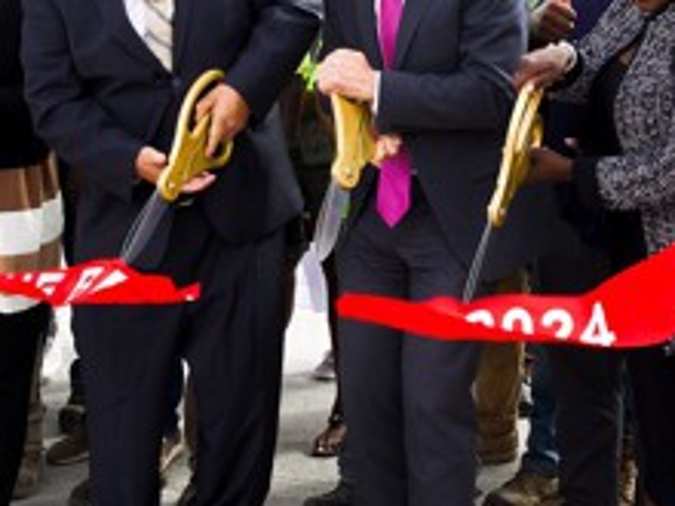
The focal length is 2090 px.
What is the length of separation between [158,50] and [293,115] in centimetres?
143

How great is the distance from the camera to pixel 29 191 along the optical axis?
632 centimetres

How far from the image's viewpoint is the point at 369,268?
219 inches

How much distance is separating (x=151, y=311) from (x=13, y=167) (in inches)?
25.5

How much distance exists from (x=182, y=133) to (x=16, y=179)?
0.80 meters

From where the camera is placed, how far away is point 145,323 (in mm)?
6079

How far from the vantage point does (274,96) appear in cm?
604

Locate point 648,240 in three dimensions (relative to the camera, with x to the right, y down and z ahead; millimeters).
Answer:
(759, -30, 5045)

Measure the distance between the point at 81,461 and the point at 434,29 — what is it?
2.81 m

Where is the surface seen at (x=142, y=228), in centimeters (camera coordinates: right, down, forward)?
(-54, -7, 586)

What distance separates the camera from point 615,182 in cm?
492

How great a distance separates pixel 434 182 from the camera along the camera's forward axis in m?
5.42

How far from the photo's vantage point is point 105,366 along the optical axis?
241 inches

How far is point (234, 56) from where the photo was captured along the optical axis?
603cm

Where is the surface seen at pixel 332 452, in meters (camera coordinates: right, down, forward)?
(-0.01, 0.72, 7.63)

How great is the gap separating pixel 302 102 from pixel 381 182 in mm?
1854

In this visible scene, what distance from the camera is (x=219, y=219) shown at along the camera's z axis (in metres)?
5.98

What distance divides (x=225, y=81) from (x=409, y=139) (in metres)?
0.71
